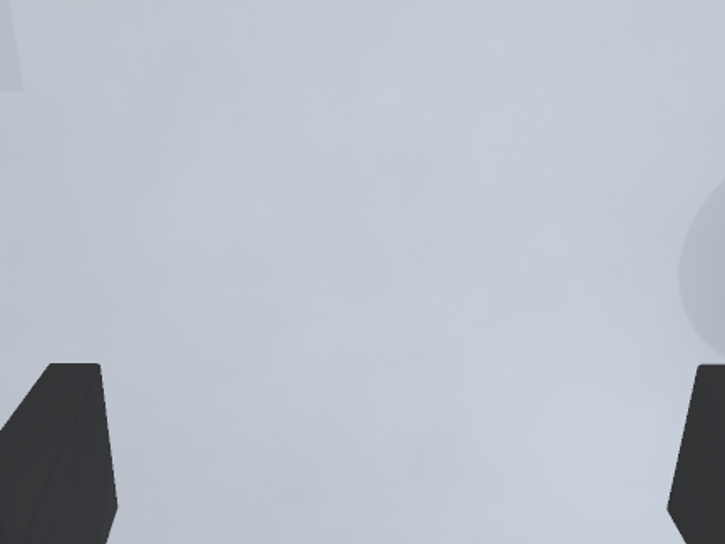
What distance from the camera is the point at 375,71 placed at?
195 mm

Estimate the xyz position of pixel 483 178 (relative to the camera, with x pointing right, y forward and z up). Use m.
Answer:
(0.030, 0.206, 0.024)

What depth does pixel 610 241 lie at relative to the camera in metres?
0.214

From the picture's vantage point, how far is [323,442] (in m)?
0.240

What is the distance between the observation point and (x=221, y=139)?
201 millimetres

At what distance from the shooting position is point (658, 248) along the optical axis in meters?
0.215

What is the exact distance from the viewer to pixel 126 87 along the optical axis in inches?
7.70

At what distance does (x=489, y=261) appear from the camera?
0.216 meters

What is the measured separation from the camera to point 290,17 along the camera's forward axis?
18.9cm

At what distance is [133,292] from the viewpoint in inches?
8.62
